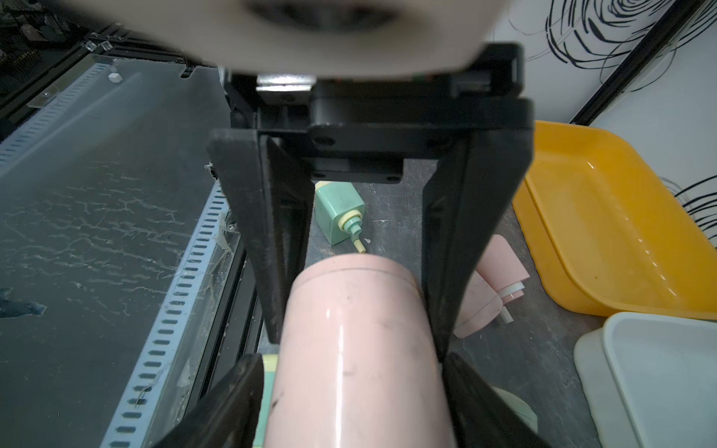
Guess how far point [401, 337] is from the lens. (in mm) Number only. 72
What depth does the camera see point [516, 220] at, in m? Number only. 0.451
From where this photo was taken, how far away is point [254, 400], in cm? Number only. 9.2
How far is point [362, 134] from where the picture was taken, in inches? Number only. 3.4
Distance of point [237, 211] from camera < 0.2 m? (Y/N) Y
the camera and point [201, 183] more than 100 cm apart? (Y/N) N
